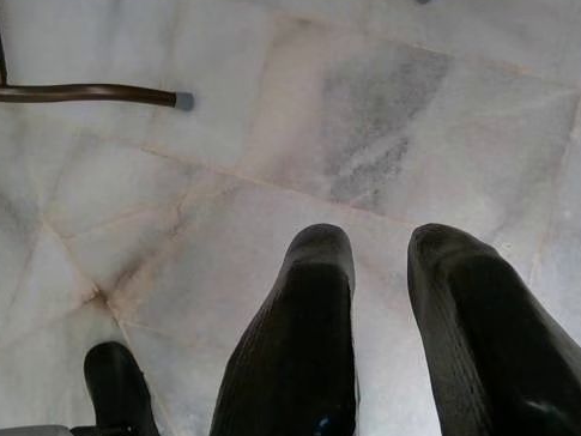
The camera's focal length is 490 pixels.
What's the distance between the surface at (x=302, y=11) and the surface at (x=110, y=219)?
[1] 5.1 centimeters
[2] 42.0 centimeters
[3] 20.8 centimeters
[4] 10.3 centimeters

[2] 42.0 centimeters

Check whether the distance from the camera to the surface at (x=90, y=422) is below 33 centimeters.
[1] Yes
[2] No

[2] No

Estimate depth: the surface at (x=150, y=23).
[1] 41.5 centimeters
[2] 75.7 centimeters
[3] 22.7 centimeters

[2] 75.7 centimeters

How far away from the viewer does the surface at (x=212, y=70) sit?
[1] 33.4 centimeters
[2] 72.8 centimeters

[2] 72.8 centimeters

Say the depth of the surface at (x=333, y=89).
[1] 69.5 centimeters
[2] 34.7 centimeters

[1] 69.5 centimeters

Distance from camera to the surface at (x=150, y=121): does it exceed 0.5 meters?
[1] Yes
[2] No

[1] Yes

